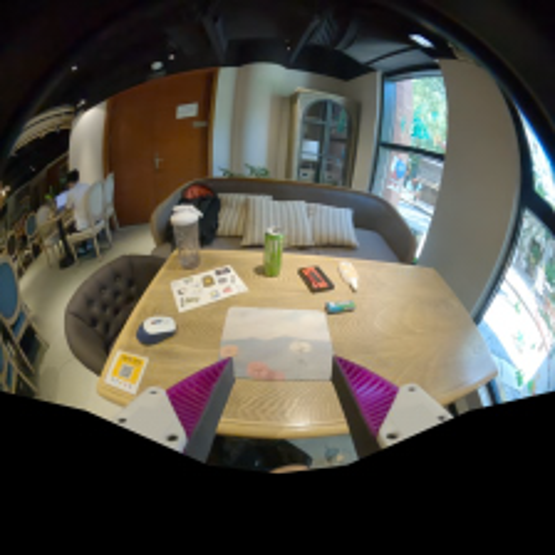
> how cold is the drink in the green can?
i can't tell how cold it is from a photo.
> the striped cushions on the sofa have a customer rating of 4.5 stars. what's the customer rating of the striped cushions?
they're rated 4.5 stars.
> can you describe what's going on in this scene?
a gripper with purple-lined fingers is reaching over a wooden table in what looks like a cafe. on the table there's a green can, a clear bottle with a white lid, a sheet of stickers, a mouse and a few other small things. behind it there's a sofa with striped cushions, and someone in a white top is sitting off to the left.
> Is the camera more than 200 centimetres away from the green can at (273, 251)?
nope
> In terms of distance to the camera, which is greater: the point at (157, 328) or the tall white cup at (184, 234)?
My answer is the tall white cup.
